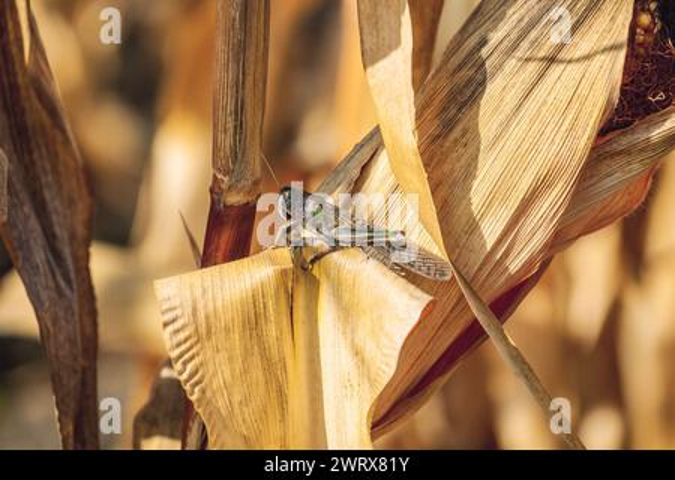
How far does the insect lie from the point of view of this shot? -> 50.2 centimetres
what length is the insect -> 5.3 centimetres
